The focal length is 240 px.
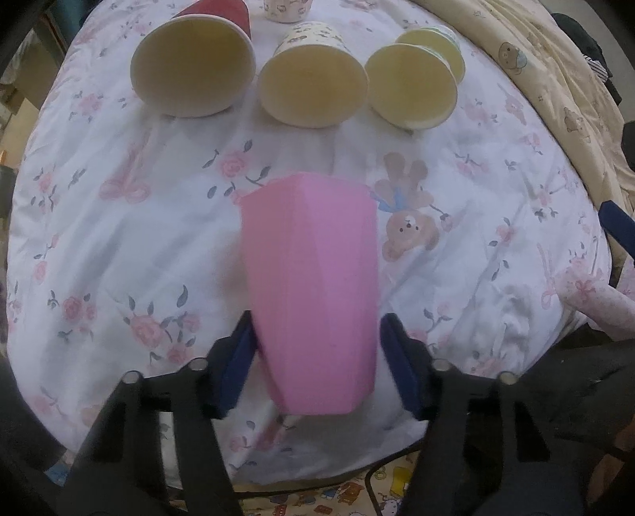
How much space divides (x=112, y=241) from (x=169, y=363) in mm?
88

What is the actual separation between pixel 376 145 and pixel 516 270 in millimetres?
164

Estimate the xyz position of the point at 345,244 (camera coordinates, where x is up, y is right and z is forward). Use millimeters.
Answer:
(4, 10, 92)

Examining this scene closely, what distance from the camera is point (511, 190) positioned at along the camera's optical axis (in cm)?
18.1

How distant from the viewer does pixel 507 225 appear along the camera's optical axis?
0.168 m

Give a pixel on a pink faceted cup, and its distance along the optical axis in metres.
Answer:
[314,286], 0.087 metres

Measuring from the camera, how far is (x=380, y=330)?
110 millimetres

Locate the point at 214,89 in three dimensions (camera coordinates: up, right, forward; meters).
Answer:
(0.113, -0.071, 0.128)

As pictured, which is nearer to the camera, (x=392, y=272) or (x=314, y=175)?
(x=314, y=175)

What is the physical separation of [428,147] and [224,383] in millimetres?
207

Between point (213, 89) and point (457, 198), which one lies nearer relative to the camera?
point (213, 89)

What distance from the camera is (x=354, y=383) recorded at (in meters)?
0.088

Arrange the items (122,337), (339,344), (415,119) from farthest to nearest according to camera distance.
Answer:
(415,119) > (122,337) > (339,344)

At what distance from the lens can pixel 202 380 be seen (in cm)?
6.8

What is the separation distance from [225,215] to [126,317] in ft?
0.306

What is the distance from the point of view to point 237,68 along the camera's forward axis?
11.5 centimetres

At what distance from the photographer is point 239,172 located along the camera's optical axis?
0.485 feet

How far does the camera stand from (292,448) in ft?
0.377
